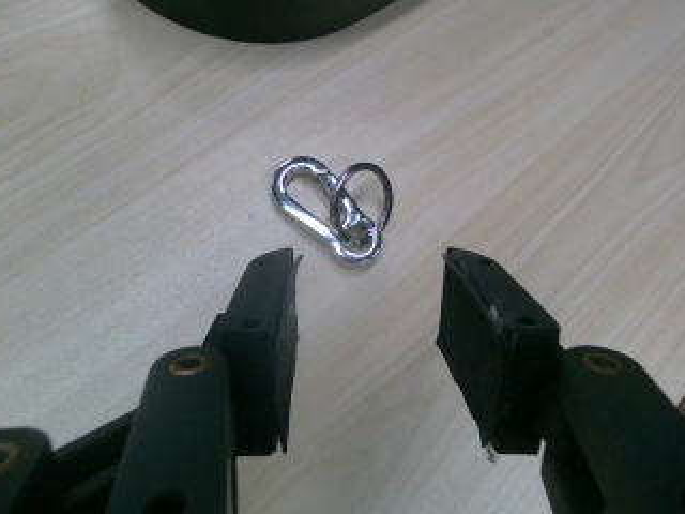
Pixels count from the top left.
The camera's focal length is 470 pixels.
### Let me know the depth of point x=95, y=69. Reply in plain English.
Looks like 17.1 centimeters.

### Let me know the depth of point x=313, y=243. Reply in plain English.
Looks like 17.2 centimeters.

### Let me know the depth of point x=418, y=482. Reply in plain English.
Looks like 15.8 centimeters.

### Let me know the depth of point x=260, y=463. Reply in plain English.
Looks like 14.9 centimeters.

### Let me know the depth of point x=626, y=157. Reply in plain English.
Looks like 21.6 centimeters.

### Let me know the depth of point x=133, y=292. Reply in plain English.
Looks like 15.4 centimeters.

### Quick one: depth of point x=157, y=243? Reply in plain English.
It's about 16.0 centimeters away.

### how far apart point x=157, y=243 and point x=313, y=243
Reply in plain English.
Close to 5.5 centimeters.

